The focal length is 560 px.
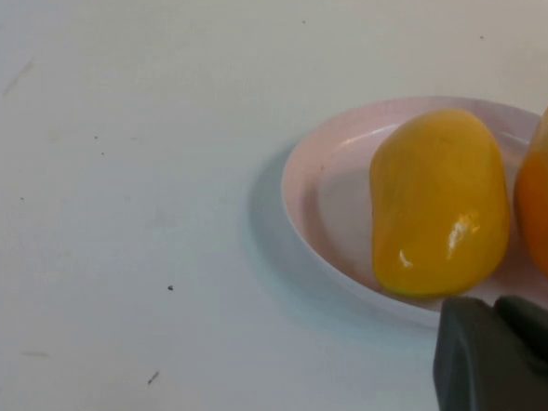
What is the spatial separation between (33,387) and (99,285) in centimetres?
6.1

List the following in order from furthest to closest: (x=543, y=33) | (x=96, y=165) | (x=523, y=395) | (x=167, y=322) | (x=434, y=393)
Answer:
1. (x=543, y=33)
2. (x=96, y=165)
3. (x=167, y=322)
4. (x=434, y=393)
5. (x=523, y=395)

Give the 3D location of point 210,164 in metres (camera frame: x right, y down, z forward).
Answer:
(-0.041, -0.027, 0.369)

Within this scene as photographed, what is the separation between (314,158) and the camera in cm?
35.3

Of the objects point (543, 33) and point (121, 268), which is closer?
point (121, 268)

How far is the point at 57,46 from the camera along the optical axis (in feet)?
1.686

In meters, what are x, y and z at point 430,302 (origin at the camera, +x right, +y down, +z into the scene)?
(0.070, 0.044, 0.254)

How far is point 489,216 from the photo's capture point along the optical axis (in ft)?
0.813

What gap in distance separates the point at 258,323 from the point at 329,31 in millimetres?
334

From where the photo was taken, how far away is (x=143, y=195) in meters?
0.346

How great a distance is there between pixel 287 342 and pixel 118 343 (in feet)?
0.257

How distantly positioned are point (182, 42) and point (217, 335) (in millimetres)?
329

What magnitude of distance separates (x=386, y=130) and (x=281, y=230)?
11.4cm

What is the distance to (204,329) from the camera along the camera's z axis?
10.47 inches

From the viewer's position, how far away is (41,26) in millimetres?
551

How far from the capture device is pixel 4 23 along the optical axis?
55.9 centimetres

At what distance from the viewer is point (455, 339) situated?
9.3 cm

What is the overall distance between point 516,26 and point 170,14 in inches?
12.61

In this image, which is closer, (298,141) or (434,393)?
(434,393)

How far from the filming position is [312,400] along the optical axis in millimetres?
236

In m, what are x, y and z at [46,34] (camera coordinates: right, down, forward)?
(-0.212, -0.159, 0.535)

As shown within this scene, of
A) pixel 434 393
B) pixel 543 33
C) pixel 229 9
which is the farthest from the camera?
pixel 229 9

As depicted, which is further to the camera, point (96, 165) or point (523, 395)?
point (96, 165)
